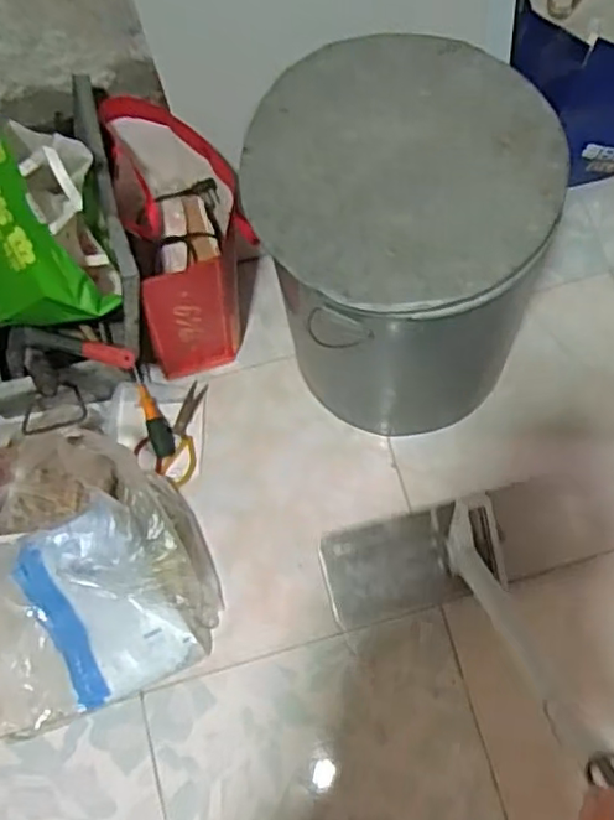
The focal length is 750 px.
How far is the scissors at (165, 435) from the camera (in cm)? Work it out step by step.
Opposite edges: (193, 382), (188, 482)
True span across the view ≈ 17.2 cm
Apparent span = sqrt((193 - 188)^2 + (482 - 382)^2) = 100 px
Distance from the camera = focal length * true span / apparent span = 750 * 17.2 / 100 = 129.0 cm
